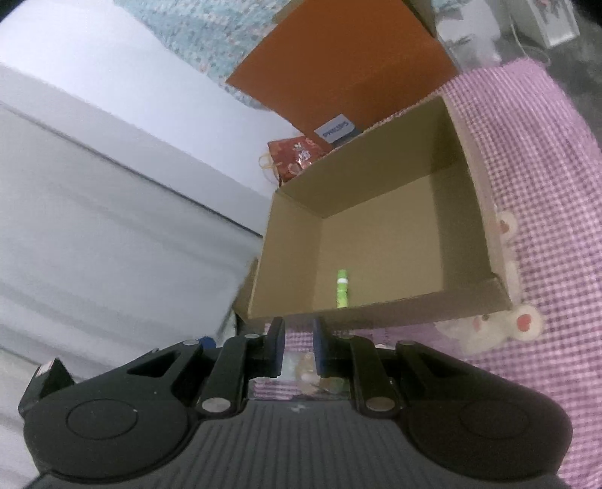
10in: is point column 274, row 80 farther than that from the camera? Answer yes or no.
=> yes
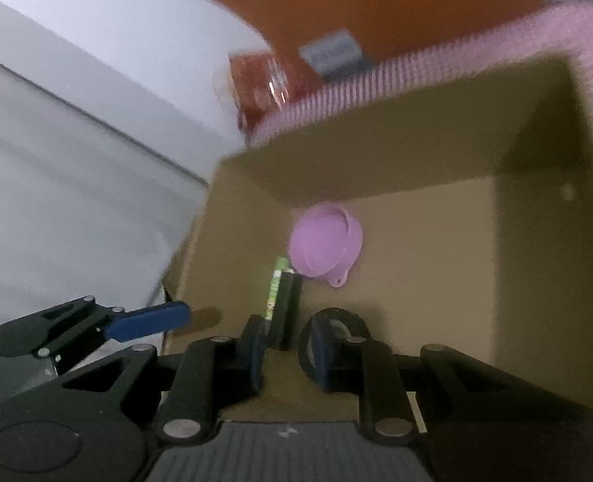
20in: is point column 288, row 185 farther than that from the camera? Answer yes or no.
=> no
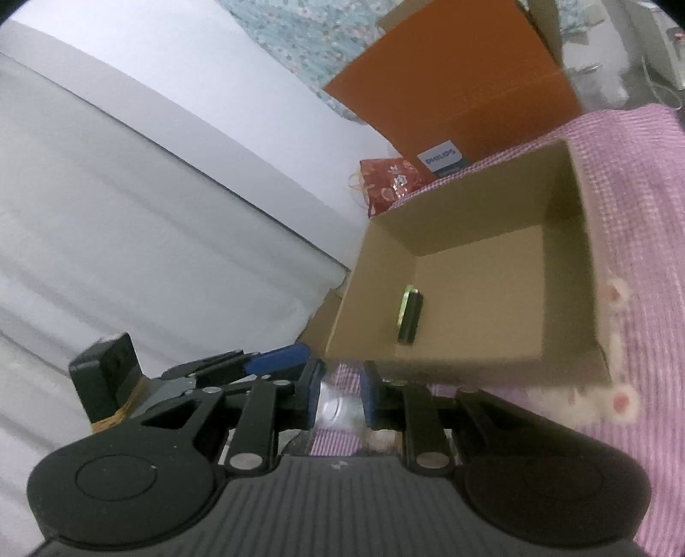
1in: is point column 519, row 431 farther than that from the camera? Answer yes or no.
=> yes
